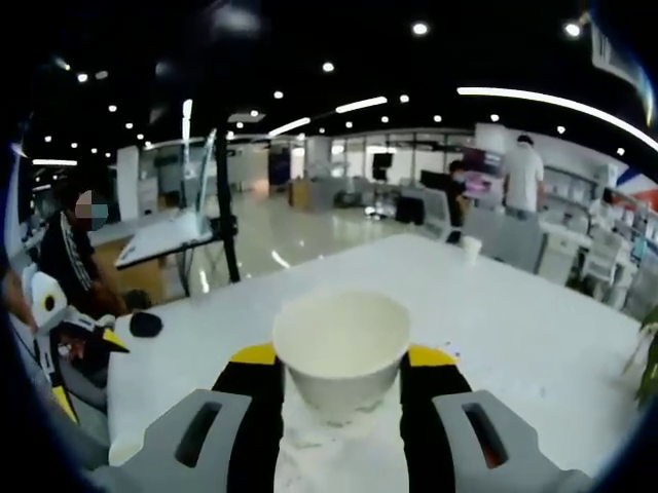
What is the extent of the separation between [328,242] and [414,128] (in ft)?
13.457

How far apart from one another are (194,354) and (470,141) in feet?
19.599

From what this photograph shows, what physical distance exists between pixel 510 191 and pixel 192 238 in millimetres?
2420

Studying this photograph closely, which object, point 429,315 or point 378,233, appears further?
point 378,233

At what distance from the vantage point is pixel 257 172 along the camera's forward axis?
5650 mm

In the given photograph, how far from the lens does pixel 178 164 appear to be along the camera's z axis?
14.711ft

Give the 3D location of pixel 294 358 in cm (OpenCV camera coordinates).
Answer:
(-1.9, 4.6, 8.2)

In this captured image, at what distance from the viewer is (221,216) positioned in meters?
0.595

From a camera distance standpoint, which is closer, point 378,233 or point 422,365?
point 422,365

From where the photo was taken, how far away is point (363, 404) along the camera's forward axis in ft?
0.285

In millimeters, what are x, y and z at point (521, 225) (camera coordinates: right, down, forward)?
(927, -125, 815)

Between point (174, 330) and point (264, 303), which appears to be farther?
point (264, 303)

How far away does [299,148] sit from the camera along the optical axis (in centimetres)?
550.0

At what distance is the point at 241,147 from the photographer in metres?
5.186

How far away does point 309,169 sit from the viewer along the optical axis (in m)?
5.691

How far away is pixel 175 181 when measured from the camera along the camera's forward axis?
458.1cm

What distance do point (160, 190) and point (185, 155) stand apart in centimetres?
121.4

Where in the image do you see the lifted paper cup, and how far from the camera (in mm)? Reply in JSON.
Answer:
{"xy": [340, 349], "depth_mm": 93}
